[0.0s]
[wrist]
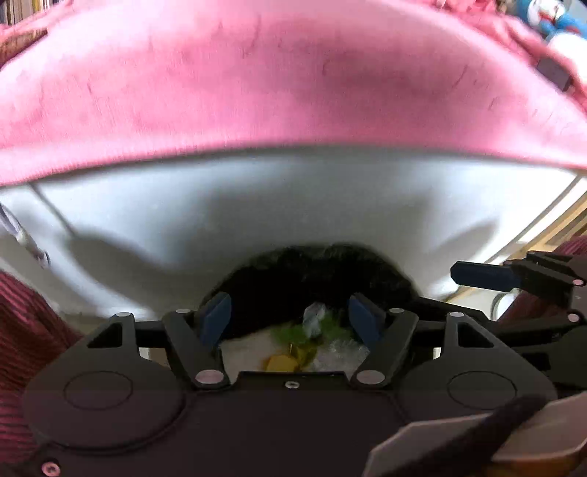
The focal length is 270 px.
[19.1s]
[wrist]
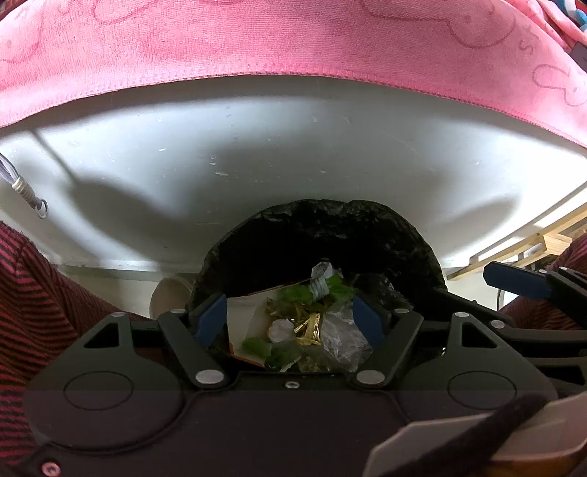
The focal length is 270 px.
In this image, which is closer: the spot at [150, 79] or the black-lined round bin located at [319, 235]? the spot at [150, 79]
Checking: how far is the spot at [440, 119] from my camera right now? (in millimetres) 223 mm
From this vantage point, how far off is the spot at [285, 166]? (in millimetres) 286 mm
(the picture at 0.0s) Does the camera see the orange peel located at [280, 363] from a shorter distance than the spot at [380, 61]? no
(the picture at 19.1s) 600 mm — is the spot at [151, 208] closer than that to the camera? yes
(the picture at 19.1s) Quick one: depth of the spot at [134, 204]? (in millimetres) 332 mm
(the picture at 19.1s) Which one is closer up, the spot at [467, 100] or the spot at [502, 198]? the spot at [467, 100]
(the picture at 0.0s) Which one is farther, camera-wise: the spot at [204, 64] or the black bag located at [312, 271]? the black bag located at [312, 271]
